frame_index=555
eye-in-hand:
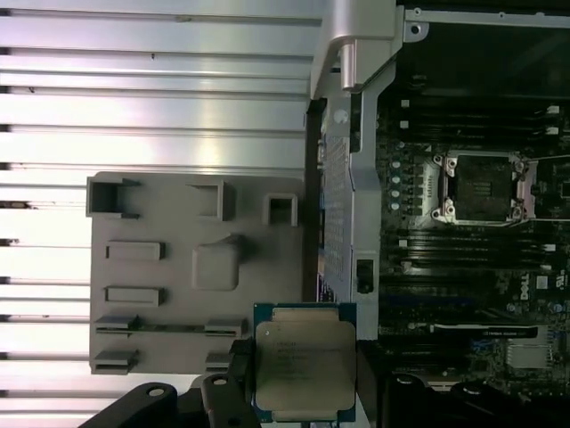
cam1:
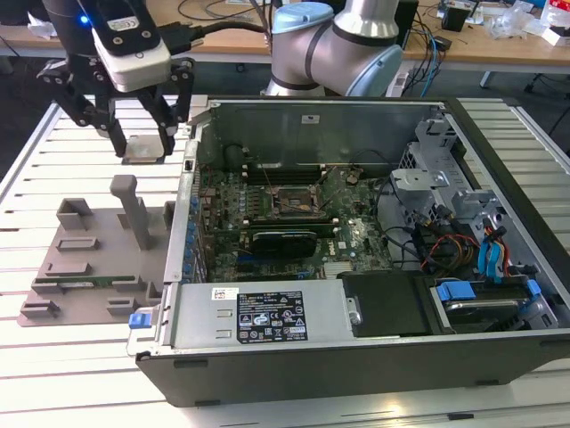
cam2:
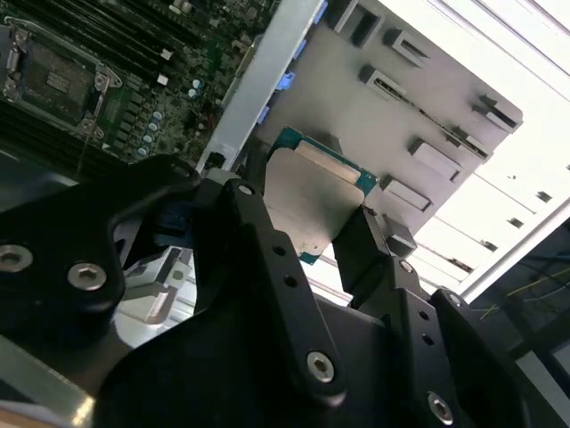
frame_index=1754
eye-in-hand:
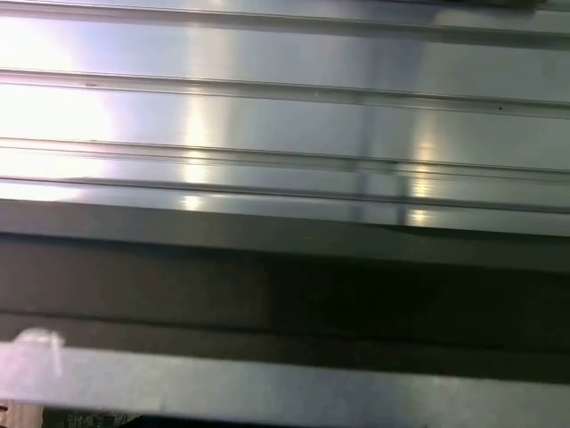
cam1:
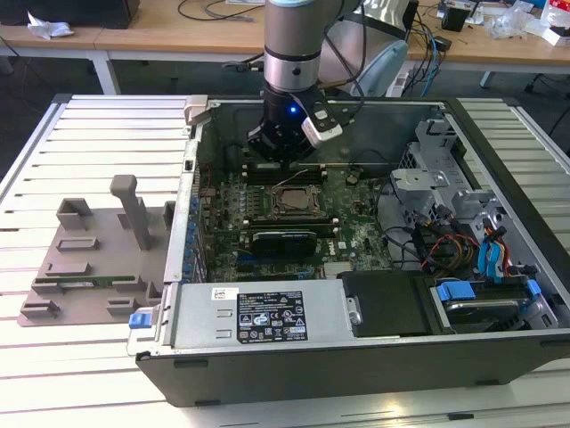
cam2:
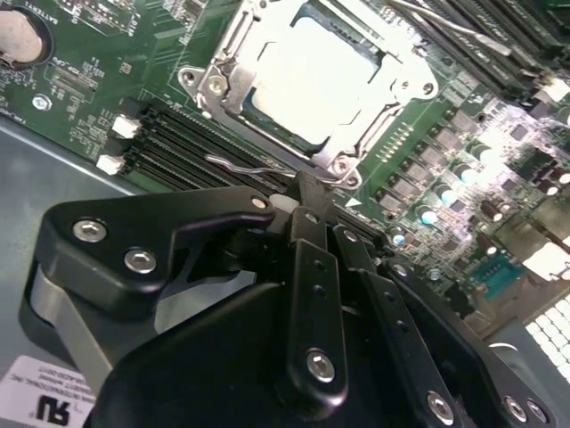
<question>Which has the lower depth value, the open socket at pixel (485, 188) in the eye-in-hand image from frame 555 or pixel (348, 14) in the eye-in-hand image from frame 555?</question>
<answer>Pixel (348, 14) in the eye-in-hand image from frame 555 is closer to the camera.</answer>
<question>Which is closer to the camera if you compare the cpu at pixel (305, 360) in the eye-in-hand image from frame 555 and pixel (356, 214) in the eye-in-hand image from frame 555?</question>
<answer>The cpu at pixel (305, 360) in the eye-in-hand image from frame 555, by the look of it.</answer>
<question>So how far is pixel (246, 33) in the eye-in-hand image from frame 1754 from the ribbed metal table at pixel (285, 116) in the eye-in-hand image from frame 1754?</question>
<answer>Just about 0.055 m.</answer>
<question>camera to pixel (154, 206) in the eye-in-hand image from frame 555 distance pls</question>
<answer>It's 0.361 m away.</answer>
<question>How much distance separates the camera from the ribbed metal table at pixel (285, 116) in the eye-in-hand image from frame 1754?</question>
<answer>0.212 m.</answer>
